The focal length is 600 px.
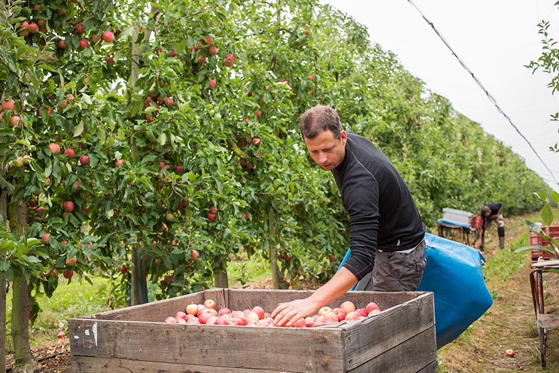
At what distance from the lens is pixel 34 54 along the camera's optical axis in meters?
3.45

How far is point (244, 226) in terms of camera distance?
18.0 ft

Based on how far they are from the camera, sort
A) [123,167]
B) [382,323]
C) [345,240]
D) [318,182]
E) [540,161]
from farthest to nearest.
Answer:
1. [540,161]
2. [345,240]
3. [318,182]
4. [123,167]
5. [382,323]

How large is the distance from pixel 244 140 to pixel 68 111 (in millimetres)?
2161

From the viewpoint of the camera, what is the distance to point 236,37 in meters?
5.32

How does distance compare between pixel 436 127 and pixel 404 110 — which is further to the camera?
pixel 436 127

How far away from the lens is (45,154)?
3853mm

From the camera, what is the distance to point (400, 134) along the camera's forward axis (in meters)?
10.6

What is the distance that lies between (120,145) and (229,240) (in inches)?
47.7

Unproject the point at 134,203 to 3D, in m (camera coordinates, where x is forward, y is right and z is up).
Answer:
(4.54, -1.09, -0.13)

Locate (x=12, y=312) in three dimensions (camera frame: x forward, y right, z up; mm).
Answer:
(4312, -1908, -898)

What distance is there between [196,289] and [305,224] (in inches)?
92.5

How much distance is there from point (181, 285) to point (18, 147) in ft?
5.28

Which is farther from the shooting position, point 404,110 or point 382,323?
point 404,110

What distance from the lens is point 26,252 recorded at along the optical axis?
335 cm

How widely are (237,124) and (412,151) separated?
623 cm

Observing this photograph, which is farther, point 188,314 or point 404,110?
point 404,110

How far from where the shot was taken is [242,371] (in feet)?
8.02

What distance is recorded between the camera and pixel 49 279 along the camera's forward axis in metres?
4.06

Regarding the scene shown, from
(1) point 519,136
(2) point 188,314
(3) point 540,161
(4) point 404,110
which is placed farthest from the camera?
(3) point 540,161

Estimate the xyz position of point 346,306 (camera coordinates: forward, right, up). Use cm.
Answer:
(309, 34, -62)

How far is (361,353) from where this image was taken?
2353 mm

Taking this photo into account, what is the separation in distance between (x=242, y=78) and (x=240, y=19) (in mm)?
653
